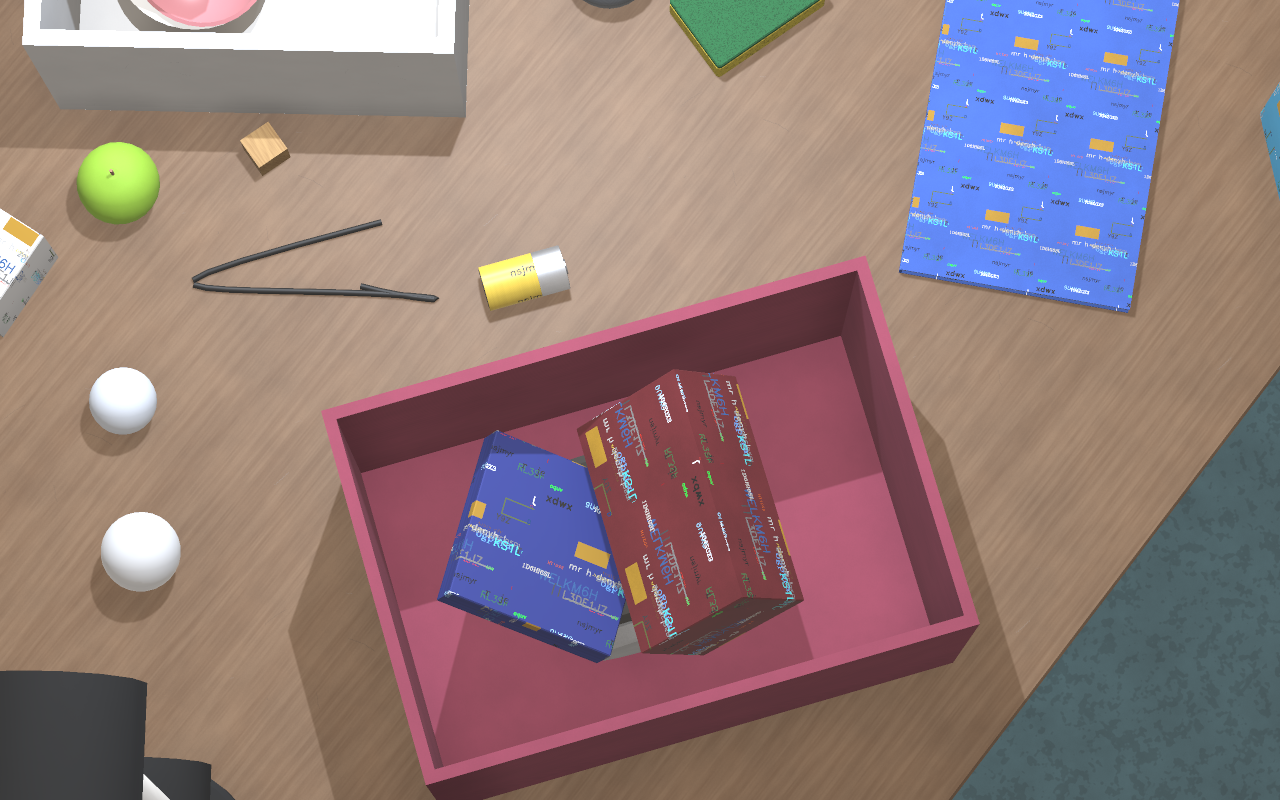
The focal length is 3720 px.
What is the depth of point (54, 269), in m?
2.73
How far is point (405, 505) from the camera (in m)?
2.69
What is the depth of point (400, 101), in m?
2.71
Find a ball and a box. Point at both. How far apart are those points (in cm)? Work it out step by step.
Ball: pixel (122, 401), depth ≈ 266.0 cm
Box: pixel (535, 551), depth ≈ 255.1 cm
Offset in the image plane ≈ 31.6 cm
Depth offset = 266.0 − 255.1 = 10.9 cm
Distance = √(offset in the image plane² + depth offset²) = √(31.6² + 10.9²) = 33.4 cm
